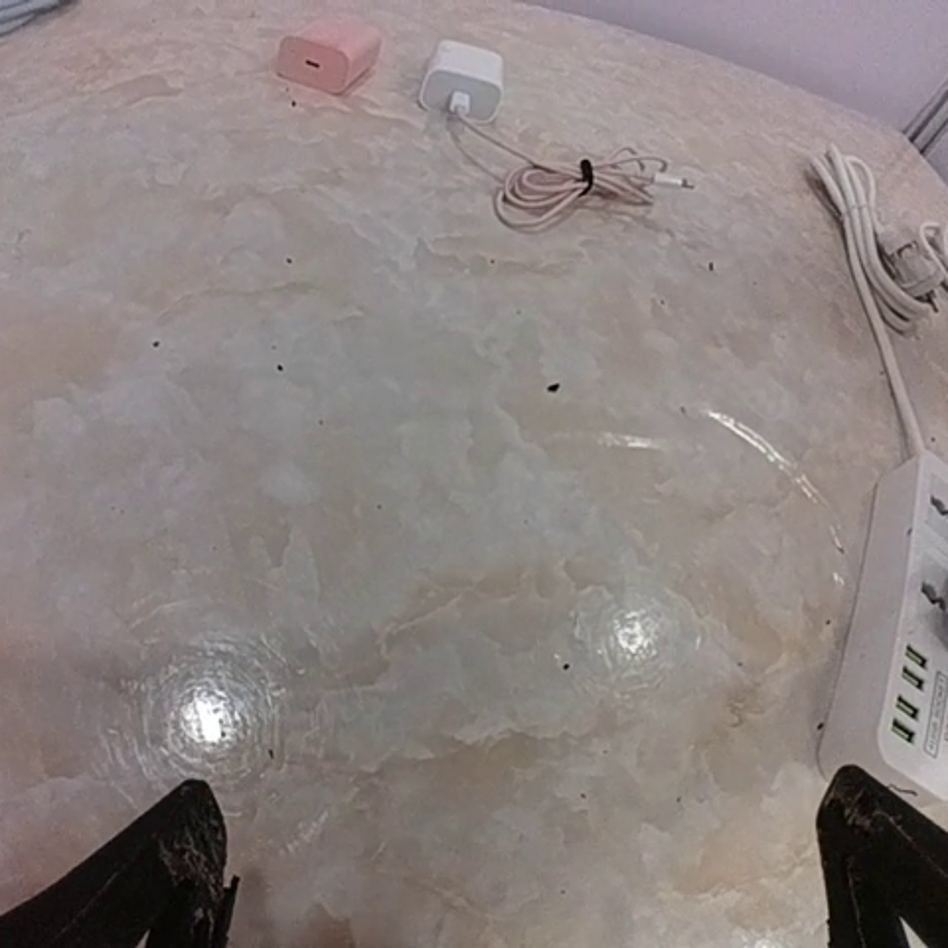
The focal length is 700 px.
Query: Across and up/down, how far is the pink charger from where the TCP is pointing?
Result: 9.0cm to the left, 14.8cm up.
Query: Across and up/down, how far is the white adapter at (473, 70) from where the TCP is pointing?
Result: 2.0cm to the left, 13.6cm up.
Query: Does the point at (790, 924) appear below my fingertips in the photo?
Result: Yep.
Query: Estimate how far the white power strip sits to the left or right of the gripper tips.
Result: 13.1cm to the right.
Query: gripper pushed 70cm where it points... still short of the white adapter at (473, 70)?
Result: Nope.
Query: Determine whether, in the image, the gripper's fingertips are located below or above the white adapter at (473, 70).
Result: Below.
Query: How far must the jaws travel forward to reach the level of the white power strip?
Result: 8.2cm.
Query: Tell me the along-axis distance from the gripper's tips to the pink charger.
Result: 30.3cm.
